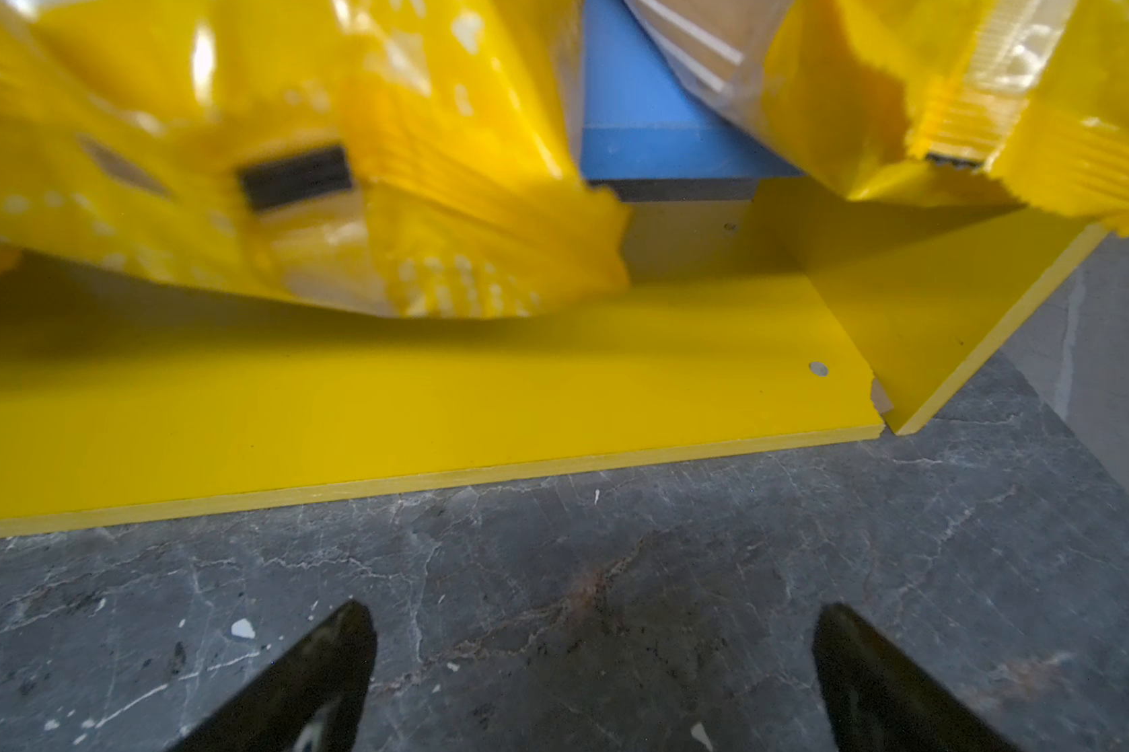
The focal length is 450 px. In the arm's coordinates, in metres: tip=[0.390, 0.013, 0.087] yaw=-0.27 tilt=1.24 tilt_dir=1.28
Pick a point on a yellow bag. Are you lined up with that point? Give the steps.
Yellow bag: pixel (282, 129)
Going straight down, the gripper lands at: (578, 701)
Error right in the image ~ -0.037 m
Error up in the image ~ 0.018 m
Image right, in the arm's axes = (cos(yaw), sin(yaw)) = (cos(-0.27), sin(-0.27)) = (0.964, -0.267)
Image up, in the arm's axes = (-sin(yaw), cos(yaw)) = (0.267, 0.964)
Move = error right * image right + error up * image up = -0.037 * (0.964, -0.267) + 0.018 * (0.267, 0.964) = (-0.031, 0.027) m
New position = tip + move = (0.390, 0.013) + (-0.031, 0.027) = (0.359, 0.040) m
Length of the move = sqrt((-0.031)**2 + 0.027**2) = 0.041 m
Lined up (within 0.02 m)? 0.041 >= 0.02, so no
